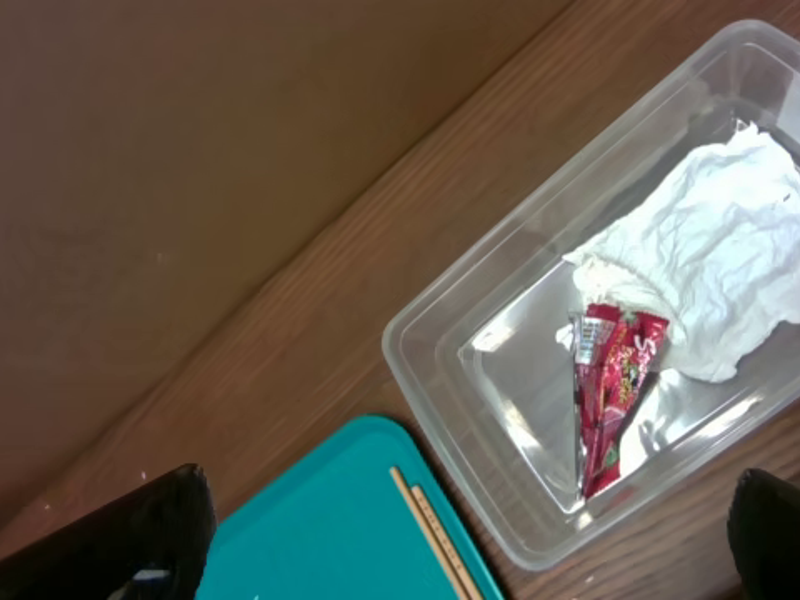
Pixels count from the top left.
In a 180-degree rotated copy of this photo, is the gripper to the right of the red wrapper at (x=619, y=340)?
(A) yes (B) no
A
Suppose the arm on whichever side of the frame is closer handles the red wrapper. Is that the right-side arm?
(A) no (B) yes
B
